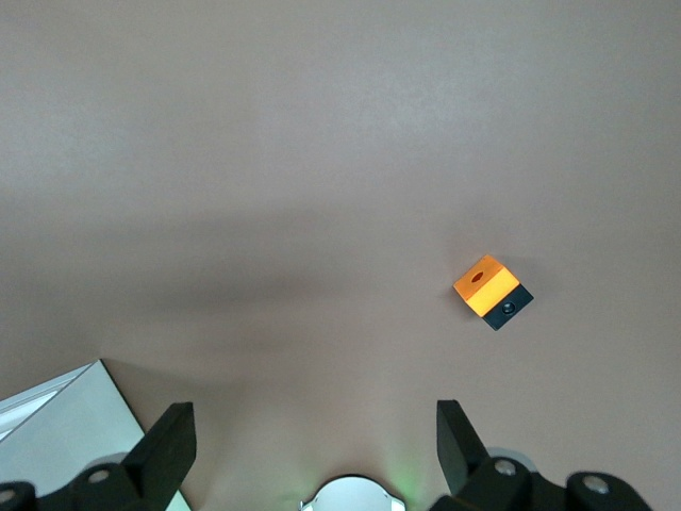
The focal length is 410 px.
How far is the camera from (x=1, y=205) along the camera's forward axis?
2.012 feet

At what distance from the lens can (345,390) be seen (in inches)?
27.19

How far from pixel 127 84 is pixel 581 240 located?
69.9cm

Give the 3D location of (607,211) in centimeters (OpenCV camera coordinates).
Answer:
(39.4, -6.8, 60.9)

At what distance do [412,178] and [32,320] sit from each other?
2.116ft

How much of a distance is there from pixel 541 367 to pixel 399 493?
341mm

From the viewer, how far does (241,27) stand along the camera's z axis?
0.550 m

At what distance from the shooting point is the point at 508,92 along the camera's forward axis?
568 mm

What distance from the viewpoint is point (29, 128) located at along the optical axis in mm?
585

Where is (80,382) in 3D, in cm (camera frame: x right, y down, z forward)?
(-39.6, 18.9, 61.4)

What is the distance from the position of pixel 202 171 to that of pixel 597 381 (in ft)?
2.354

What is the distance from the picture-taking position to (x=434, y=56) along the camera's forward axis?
558 millimetres

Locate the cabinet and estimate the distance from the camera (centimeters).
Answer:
[64,442], 55.0 centimeters

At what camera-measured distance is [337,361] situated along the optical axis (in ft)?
2.221

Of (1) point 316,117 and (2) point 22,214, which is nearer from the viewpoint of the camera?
(1) point 316,117

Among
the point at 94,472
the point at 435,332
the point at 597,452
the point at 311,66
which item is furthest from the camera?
the point at 597,452

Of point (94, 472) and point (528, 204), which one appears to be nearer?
point (94, 472)

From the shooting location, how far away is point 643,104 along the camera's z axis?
570 millimetres
